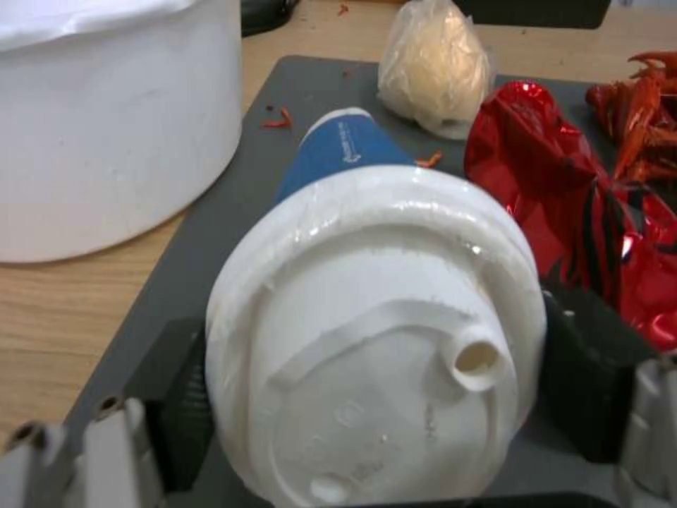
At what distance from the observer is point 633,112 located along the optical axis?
247 millimetres

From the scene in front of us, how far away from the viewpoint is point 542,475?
4.97 inches

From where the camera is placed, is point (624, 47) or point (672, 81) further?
point (624, 47)

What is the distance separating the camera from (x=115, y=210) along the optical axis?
17.6cm

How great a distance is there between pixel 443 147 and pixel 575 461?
177 mm

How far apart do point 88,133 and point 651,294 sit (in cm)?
21.6

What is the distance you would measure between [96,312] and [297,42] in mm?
319

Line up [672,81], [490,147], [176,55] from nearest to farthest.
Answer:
[176,55]
[490,147]
[672,81]

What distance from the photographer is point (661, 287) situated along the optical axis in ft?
0.352

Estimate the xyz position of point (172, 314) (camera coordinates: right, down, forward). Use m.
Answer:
(-0.082, 0.021, 0.171)

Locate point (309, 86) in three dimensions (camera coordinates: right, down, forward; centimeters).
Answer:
(-2.6, -12.5, 32.8)

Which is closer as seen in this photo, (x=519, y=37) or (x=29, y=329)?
(x=29, y=329)

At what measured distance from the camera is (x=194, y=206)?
22.0cm

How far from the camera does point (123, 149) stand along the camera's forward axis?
0.519 ft

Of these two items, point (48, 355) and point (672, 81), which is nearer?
point (48, 355)

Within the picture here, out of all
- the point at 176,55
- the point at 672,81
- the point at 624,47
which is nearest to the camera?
the point at 176,55

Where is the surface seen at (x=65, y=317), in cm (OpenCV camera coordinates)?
(-13.7, 2.2, 17.2)

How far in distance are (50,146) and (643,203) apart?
0.776 ft

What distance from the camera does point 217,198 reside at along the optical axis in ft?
0.739

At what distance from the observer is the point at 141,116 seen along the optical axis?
0.154 m

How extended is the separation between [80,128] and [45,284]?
83 millimetres

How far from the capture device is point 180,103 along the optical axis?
0.544 ft

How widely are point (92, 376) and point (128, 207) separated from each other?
0.065 m
